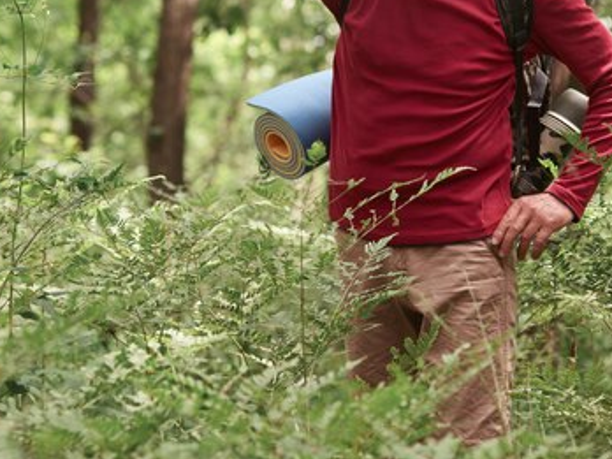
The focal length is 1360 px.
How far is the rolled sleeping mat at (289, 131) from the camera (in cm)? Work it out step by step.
Opposite edges: (291, 80), (291, 179)
Real size ≈ 34.7 cm
Size in the image = 179 - 80 = 99 px
Distance from the camera = focal length × real size / size in the image = 1360 × 34.7 / 99 = 476.7 cm
